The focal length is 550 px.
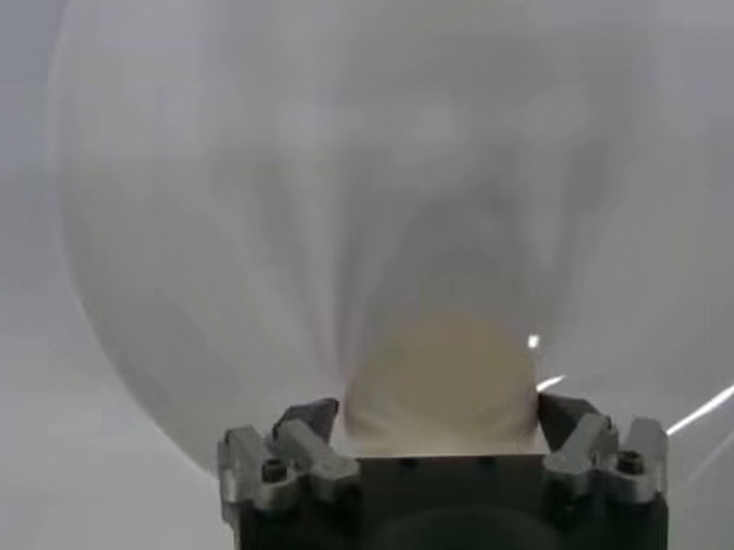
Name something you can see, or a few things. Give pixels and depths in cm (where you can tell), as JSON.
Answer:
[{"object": "baozi", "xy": [439, 375]}, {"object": "plate", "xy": [388, 144], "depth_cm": 23.4}]

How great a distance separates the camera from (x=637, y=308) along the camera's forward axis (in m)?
0.232

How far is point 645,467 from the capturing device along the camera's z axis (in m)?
0.143

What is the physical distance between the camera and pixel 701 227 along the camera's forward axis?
0.739 feet

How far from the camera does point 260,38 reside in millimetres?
230

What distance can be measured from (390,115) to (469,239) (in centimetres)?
6.2

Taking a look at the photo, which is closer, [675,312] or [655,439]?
[655,439]

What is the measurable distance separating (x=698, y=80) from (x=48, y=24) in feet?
0.893

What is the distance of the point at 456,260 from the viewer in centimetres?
23.7

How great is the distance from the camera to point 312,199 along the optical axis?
23.7 cm

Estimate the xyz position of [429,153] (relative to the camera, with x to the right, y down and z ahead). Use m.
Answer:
(0.027, -0.052, 0.233)

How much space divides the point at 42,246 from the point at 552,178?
222mm

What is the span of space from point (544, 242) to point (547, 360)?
0.053 m

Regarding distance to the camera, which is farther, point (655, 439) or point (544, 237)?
point (544, 237)

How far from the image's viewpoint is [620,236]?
0.230 metres

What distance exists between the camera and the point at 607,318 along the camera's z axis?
0.234m

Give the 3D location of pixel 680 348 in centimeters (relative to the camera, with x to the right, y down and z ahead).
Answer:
(14.0, 3.3, 22.9)
